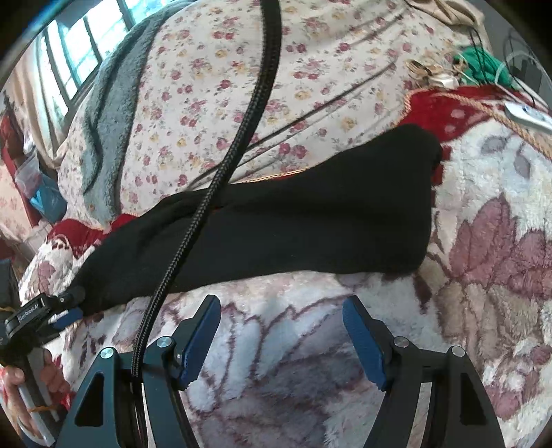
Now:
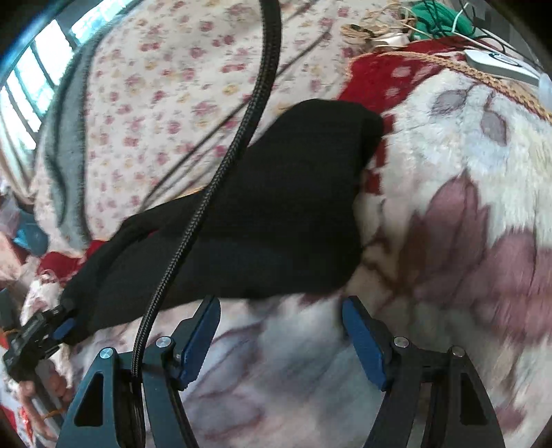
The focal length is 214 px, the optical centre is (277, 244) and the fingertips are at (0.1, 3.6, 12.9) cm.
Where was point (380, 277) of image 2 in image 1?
[440, 266]
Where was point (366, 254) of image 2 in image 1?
[428, 248]
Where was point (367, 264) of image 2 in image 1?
[430, 255]
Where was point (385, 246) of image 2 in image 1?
[439, 245]
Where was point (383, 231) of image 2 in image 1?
[437, 234]
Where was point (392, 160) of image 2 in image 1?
[447, 182]
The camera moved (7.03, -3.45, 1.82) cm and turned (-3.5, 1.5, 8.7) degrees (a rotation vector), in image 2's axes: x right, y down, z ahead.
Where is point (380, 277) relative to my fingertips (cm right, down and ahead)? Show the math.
In image 1: (440, 266)
Lens distortion: too large to triangulate
Depth ≈ 13.5 cm
Right of the camera ≈ 7.2 cm
Down from the camera ≈ 2.3 cm
Offset = (right, down, depth) - fingertips = (7.2, 2.3, 13.5) - (0.1, 3.6, 12.9) = (7.1, -1.3, 0.6) cm
Would closing now pinch that exact spot? no
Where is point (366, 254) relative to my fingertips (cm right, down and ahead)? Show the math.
In image 1: (428, 248)
Lens distortion: too large to triangulate
Depth ≈ 15.1 cm
Right of the camera ≈ 6.7 cm
Down from the camera ≈ 0.7 cm
Offset = (right, down, depth) - fingertips = (6.7, 0.7, 15.1) - (0.1, 3.6, 12.9) = (6.6, -2.9, 2.2) cm
Would closing now pinch that exact spot? no
